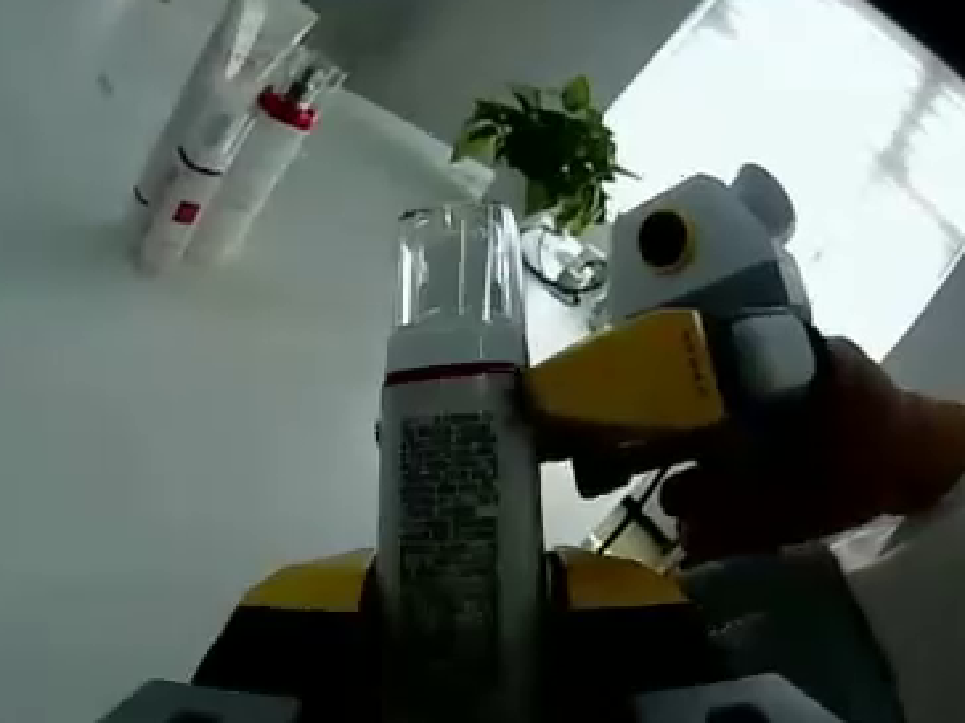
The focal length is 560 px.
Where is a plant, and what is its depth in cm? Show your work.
Pixel: (555, 141)
Opposite edges: (495, 100), (607, 184)
Size in the image = √((607 - 495)² + (184 - 100)²) = 140 px
True size ≈ 31.9 cm
Depth = focal length × true size / size in the image = 560 × 31.9 / 140 = 127.6 cm
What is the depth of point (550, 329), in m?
0.850
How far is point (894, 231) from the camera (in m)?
2.065
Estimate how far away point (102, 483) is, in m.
0.191
